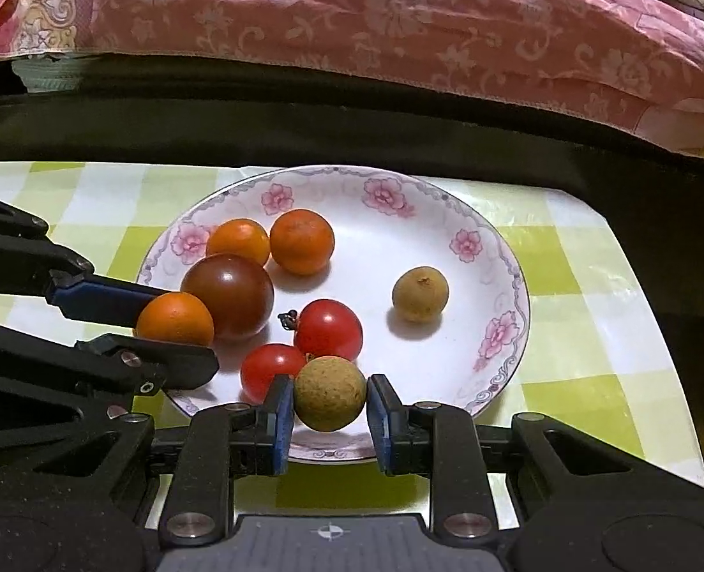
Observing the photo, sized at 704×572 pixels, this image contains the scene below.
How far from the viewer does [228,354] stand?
21.2 cm

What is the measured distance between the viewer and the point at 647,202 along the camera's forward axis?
316 millimetres

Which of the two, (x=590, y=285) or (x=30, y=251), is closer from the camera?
(x=30, y=251)

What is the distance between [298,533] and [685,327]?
789 millimetres

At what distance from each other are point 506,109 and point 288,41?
0.507 feet

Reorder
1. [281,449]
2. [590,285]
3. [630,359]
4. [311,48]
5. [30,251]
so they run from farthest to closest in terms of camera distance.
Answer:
1. [311,48]
2. [590,285]
3. [630,359]
4. [30,251]
5. [281,449]

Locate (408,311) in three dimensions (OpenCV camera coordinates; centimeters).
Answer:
(2.7, 1.2, 22.4)

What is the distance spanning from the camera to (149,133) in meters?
0.322

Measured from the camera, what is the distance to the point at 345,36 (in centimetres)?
27.6

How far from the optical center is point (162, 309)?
0.560ft

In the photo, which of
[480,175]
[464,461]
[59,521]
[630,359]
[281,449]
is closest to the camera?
[59,521]

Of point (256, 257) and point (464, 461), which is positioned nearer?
point (464, 461)

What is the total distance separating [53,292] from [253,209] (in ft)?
0.466

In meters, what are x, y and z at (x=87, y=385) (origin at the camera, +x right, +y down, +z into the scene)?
(-0.072, 0.028, 0.114)

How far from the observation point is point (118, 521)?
51mm

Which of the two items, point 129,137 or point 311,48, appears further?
point 129,137

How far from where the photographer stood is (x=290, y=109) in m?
0.303

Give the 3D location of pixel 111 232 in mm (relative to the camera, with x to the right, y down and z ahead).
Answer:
(-155, -34, 277)

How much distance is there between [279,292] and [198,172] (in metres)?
0.126

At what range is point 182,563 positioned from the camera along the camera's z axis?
0.155 ft

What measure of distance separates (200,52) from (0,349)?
0.867ft

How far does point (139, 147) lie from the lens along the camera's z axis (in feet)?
1.079

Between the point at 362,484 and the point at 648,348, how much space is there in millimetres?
174
